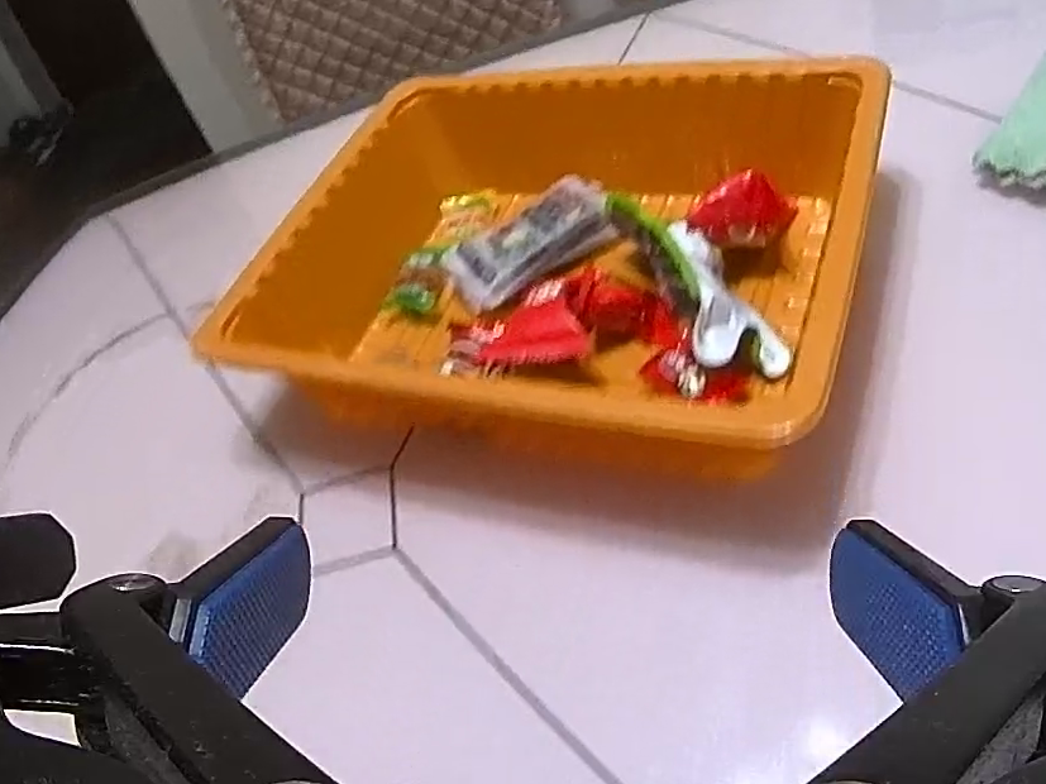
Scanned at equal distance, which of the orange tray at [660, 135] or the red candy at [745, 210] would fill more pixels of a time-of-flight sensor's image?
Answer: the orange tray
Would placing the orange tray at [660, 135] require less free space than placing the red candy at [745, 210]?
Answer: no
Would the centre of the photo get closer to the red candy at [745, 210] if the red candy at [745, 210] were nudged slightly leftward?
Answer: yes
